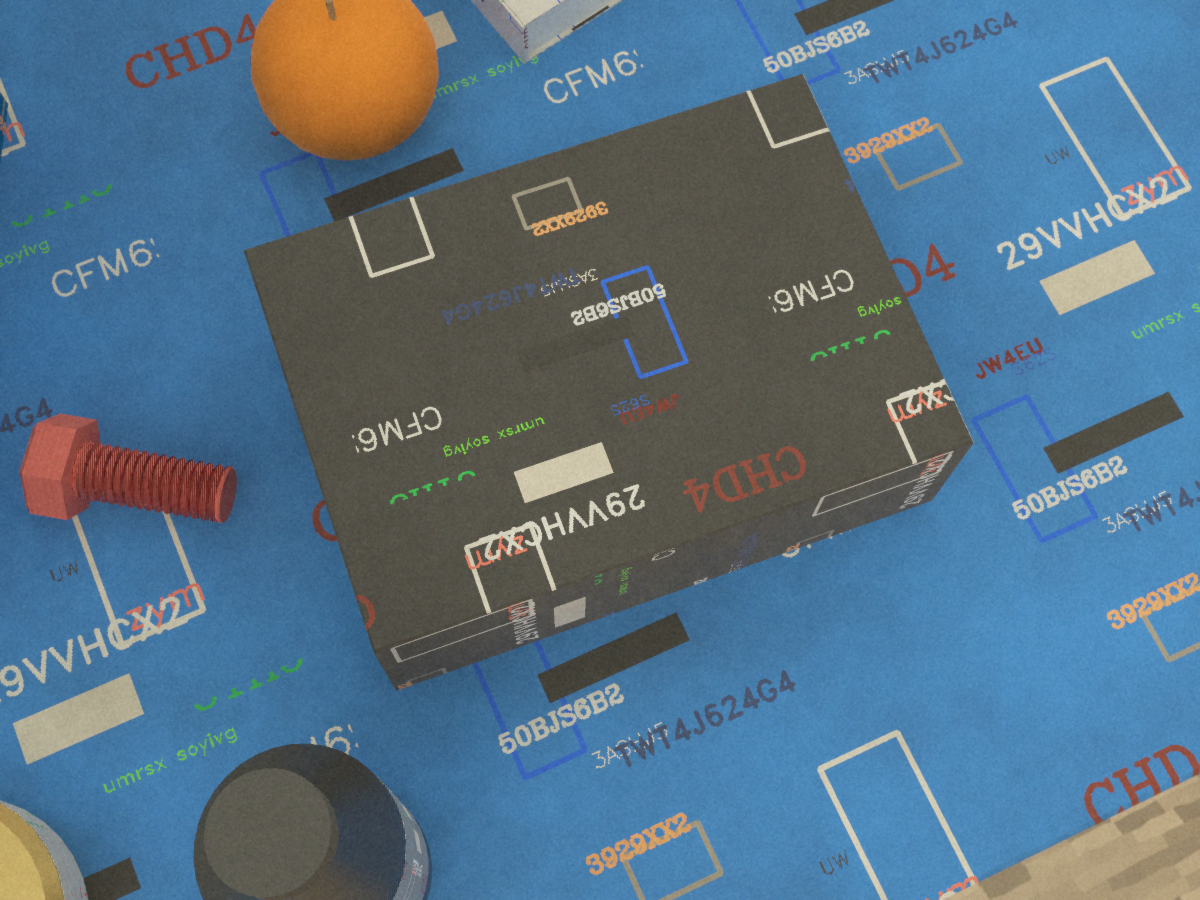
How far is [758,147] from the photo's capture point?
1.725ft

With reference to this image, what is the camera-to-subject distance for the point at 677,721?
0.529 metres

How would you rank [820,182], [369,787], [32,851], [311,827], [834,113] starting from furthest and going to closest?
[834,113] → [820,182] → [32,851] → [369,787] → [311,827]

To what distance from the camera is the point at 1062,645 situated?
1.767 ft

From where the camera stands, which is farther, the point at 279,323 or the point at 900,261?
the point at 900,261

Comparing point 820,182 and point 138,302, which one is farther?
point 138,302

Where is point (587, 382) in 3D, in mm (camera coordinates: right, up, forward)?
(-4, 21, 498)

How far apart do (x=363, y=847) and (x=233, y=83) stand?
0.320 metres

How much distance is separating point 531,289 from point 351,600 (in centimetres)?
12.4

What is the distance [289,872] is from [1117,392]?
1.123 feet

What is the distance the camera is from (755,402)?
49.7 cm

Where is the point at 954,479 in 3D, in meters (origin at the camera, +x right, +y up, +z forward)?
(0.123, -0.010, 0.557)

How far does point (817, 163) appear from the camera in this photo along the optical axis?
52.4cm

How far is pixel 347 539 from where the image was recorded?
481mm

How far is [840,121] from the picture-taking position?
602 mm

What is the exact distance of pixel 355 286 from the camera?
50.8 cm

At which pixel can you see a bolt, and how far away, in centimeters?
(116, 475), 52.8 centimeters

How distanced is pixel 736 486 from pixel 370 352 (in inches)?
4.79
